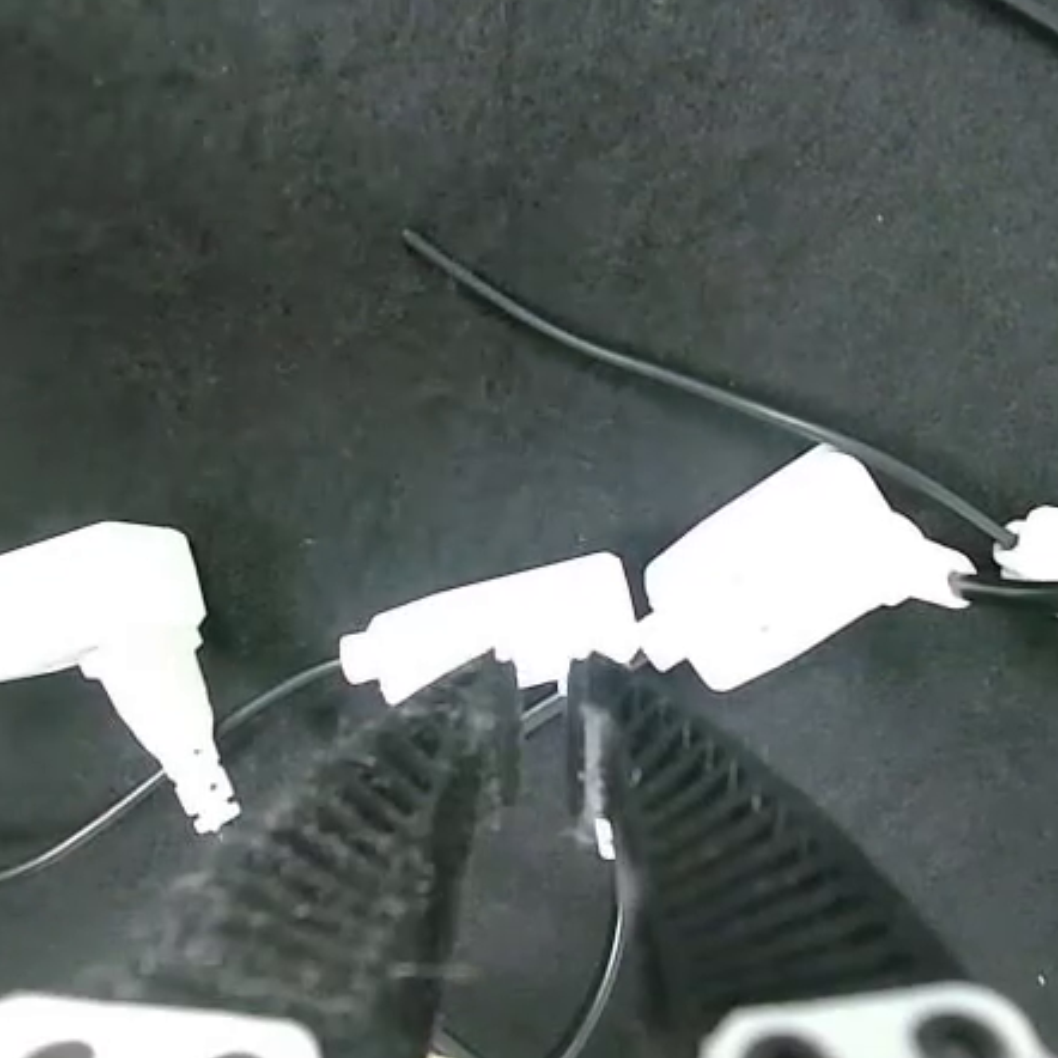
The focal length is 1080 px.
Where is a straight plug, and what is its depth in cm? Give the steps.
Position in the image: (489, 625)
Endpoints: (346, 674), (631, 603)
Size in pixels = √((631 − 346)² + (674 − 603)²) = 294 px
Actual size ≈ 5.9 cm
Distance = focal length × actual size / size in pixels = 1080 × 5.9 / 294 = 21.7 cm
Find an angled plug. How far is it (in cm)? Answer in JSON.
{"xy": [51, 621], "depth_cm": 19.4}
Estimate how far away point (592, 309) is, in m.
0.21
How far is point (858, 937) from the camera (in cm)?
8.9
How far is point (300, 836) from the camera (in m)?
0.10
